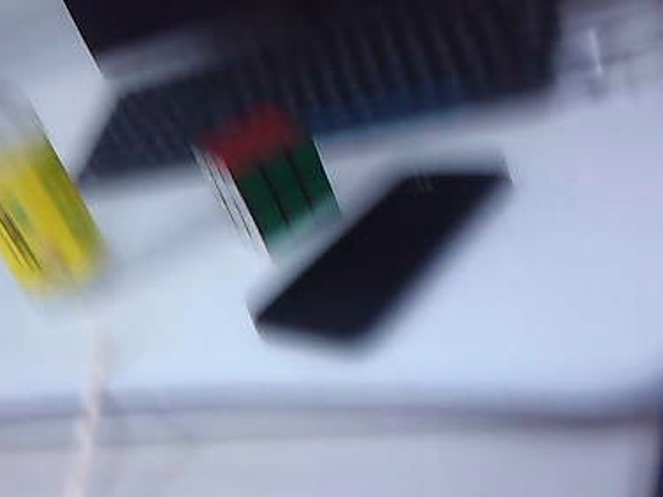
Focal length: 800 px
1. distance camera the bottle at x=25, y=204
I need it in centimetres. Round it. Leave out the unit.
49
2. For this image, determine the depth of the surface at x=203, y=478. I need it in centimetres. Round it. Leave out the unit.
43
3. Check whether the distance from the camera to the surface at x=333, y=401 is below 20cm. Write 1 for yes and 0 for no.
0
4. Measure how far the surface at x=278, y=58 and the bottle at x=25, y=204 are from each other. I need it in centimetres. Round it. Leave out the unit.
27
